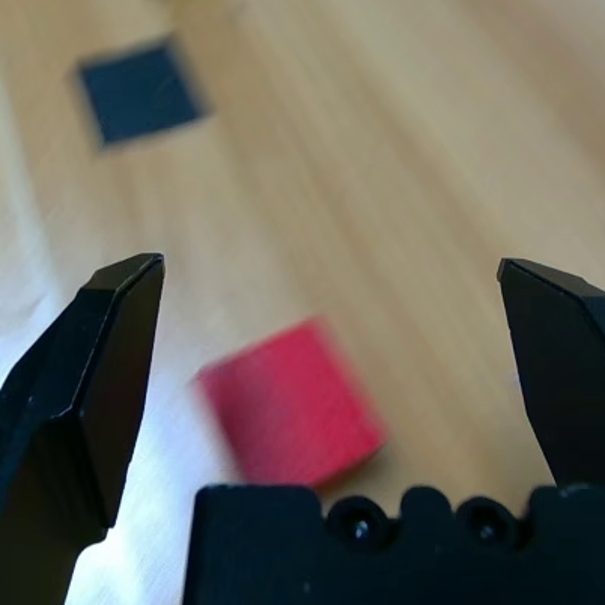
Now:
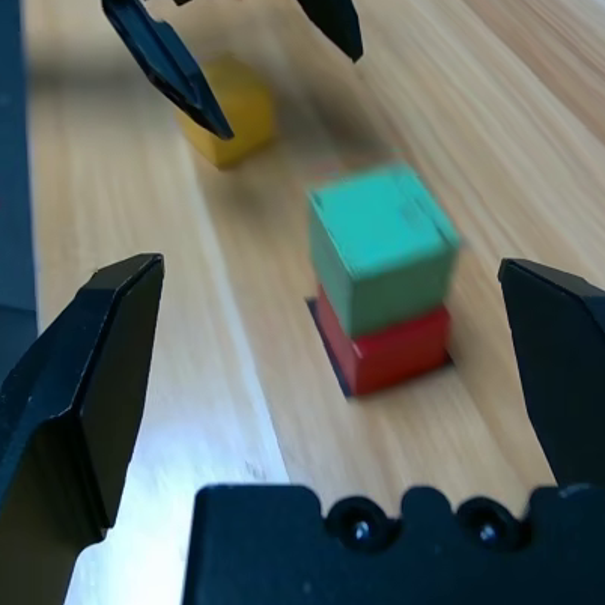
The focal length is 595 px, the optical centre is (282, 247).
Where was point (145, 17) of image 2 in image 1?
out of view
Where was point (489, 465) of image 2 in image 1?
[241, 171]
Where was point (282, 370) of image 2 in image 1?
[52, 107]
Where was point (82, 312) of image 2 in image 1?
on the gripper
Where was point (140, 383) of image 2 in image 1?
on the gripper
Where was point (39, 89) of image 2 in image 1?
out of view
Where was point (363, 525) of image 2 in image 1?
on the gripper
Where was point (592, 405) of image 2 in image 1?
on the gripper
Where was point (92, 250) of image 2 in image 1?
out of view
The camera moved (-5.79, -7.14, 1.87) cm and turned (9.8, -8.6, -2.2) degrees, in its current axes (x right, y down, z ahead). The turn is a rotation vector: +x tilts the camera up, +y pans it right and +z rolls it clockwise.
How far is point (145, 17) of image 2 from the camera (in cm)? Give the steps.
Same point in image 1: out of view, so can't triangulate
Estimated depth ≈ 25.2 cm
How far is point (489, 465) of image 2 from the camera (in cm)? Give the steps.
Same point in image 1: (241, 171)
Lens distortion: small
Without the rotation = (241, 171) rotated by (-9.8, 8.6, 2.2) degrees = (332, 274)
Shift in y = 274 - 465 = -191 px
Pixels from centre = 274 - 247 = 27 px
Depth = (focal length × move down - pixels from centre × move ahead) / shift = (595 × (-7.14) - 27 × 1.87) / (-191) = (-4248.3 - 50.49) / (-191) = -4298.79 / (-191) = 22.5 cm
